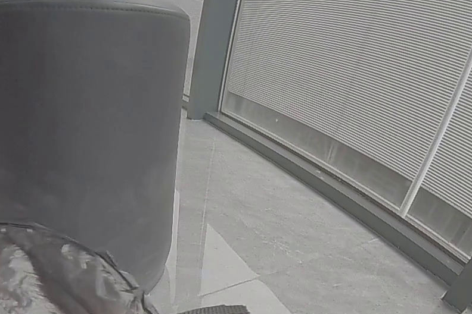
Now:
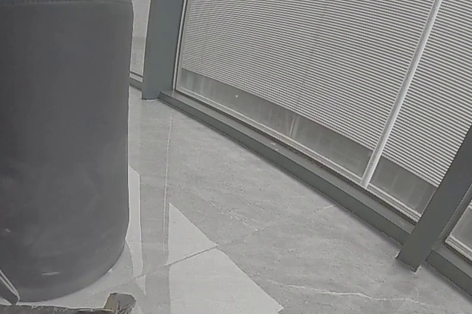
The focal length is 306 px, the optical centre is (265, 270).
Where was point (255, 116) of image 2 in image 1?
[299, 142]
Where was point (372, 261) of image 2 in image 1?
[418, 302]
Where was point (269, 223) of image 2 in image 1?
[312, 255]
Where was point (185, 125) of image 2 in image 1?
[228, 147]
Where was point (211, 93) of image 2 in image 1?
[256, 116]
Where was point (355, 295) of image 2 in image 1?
out of view
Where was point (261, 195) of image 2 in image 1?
[304, 224]
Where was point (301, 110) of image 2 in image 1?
[347, 139]
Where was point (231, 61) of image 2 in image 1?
[277, 86]
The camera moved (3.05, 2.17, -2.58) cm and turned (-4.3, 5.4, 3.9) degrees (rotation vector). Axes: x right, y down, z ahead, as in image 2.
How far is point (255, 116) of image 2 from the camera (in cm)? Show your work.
Same point in image 1: (299, 142)
Lens distortion: too large to triangulate
Depth ≈ 114.6 cm
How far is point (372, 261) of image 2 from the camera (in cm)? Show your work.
Same point in image 1: (418, 302)
Lens distortion: too large to triangulate
Depth ≈ 74.9 cm
